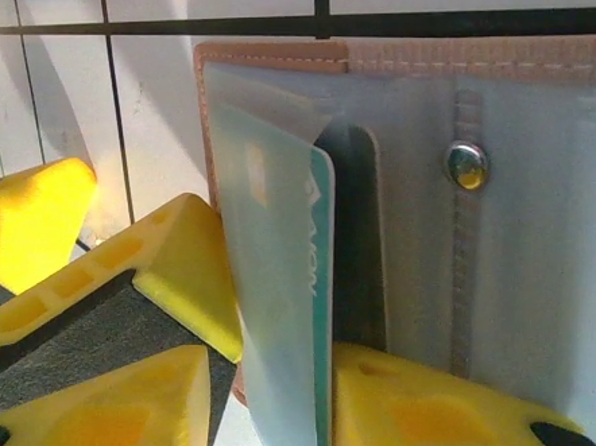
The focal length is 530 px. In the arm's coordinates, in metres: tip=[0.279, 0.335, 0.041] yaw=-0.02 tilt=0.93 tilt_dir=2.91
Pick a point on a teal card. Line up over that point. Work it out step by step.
Teal card: at (286, 276)
Going straight down, the gripper lands at: (284, 360)
Gap right in the image ≈ 0.001 m
Gap up in the image ≈ 0.017 m
Image right, in the arm's axes = (cos(yaw), sin(yaw)) = (cos(-0.02), sin(-0.02)) = (1.000, -0.020)
Image up, in the arm's axes = (-sin(yaw), cos(yaw)) = (0.020, 1.000)
Move = gap right × image right + gap up × image up = 0.001 × (1.000, -0.020) + 0.017 × (0.020, 1.000) = (0.001, 0.017) m
New position = tip + move = (0.279, 0.335) + (0.001, 0.017) = (0.280, 0.352) m
Length of the move = √(0.001² + 0.017²) = 0.017 m
Lined up before moving (within 0.02 m)? 0.017 < 0.02, so yes
